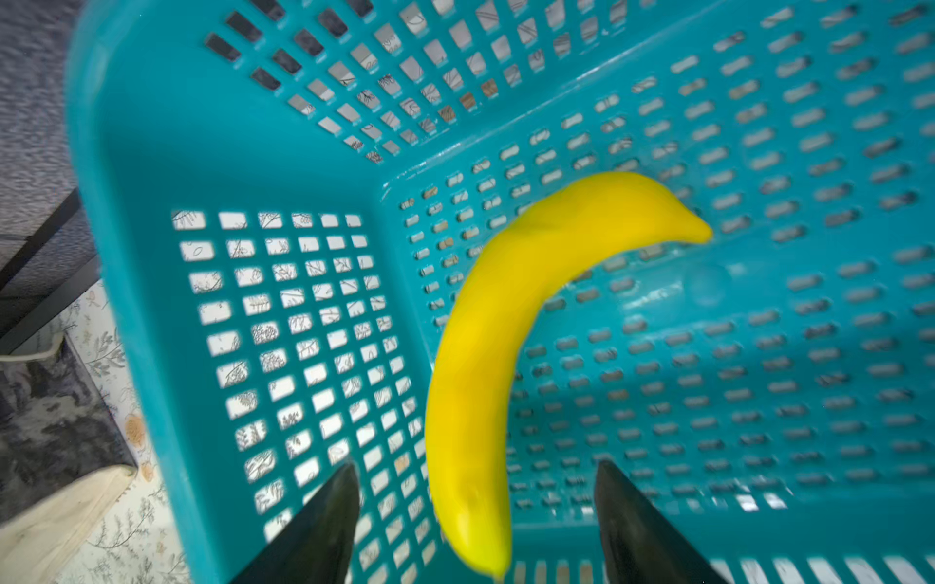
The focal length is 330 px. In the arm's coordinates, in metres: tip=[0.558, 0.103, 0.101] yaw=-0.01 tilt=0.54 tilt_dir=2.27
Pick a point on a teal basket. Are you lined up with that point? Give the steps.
Teal basket: at (152, 253)
Going straight down, the gripper lands at: (527, 393)
Error right in the image: about -0.103 m
Error up in the image: about 0.061 m
Image right, in the arm's axes = (cos(yaw), sin(yaw)) = (cos(-0.01), sin(-0.01)) = (1.000, -0.010)
Image up, in the arm's axes = (-sin(yaw), cos(yaw)) = (0.010, 1.000)
Move = error right * image right + error up * image up = -0.103 * (1.000, -0.010) + 0.061 * (0.010, 1.000) = (-0.102, 0.062) m
Target = tip + move = (0.558, 0.103) + (-0.102, 0.062) = (0.456, 0.165) m
Length of the move = sqrt((-0.102)^2 + 0.062^2) = 0.119 m
Lined up (within 0.02 m)? 0.119 >= 0.02, so no
